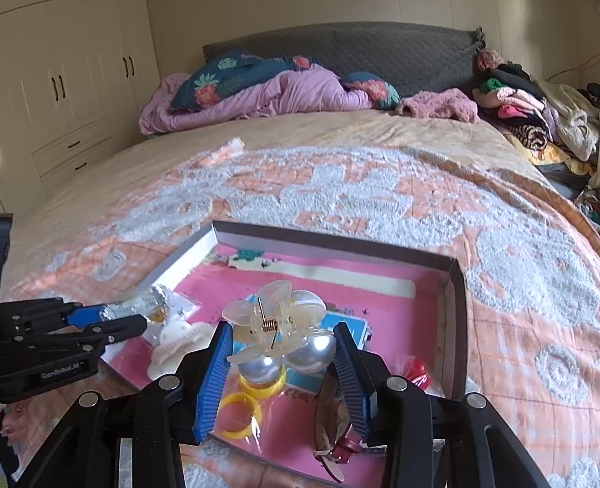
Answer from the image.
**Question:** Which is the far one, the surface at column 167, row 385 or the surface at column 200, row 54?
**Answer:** The surface at column 200, row 54.

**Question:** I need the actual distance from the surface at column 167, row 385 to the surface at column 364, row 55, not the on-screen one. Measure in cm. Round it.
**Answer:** 204cm.

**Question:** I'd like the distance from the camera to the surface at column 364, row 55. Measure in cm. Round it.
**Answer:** 154cm.

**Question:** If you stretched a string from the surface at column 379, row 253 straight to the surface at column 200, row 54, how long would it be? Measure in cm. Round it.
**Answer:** 264cm.

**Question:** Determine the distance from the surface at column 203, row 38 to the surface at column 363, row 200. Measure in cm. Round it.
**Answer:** 251cm.

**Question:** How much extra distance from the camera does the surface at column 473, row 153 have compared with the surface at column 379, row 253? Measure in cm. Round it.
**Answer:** 39cm.

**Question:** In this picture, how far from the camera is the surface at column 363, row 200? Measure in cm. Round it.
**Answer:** 43cm.

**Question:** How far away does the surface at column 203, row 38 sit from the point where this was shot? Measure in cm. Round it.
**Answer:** 191cm.

